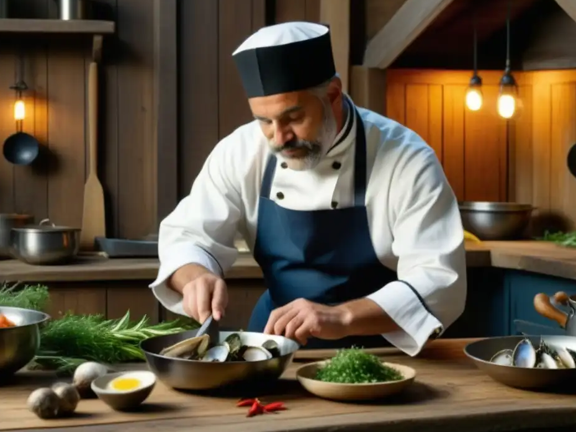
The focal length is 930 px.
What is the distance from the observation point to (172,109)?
482 centimetres

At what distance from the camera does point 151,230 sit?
16.1 feet

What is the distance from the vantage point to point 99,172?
192 inches

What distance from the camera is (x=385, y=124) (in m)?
2.87

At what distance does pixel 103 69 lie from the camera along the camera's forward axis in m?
4.86

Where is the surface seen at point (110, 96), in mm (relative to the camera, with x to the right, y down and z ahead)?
(-931, -627, 4867)

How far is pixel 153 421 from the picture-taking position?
70.2 inches

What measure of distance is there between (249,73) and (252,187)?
46cm

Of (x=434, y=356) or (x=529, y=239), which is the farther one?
(x=529, y=239)

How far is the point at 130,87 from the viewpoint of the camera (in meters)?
4.89

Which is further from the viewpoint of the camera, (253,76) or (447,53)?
(447,53)

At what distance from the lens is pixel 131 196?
4.91m

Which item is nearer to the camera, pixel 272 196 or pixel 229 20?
pixel 272 196

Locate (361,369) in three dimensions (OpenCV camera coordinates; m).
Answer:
(0.16, 0.33, 1.98)

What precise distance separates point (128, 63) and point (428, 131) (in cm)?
171

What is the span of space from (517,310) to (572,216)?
3.27 feet

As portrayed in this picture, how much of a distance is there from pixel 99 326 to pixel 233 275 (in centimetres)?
180

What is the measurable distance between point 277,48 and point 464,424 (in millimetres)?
1157

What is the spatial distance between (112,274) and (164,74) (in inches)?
48.9

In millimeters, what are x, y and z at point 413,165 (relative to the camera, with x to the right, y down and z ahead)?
(361, -146, 2684)

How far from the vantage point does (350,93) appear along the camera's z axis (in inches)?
193
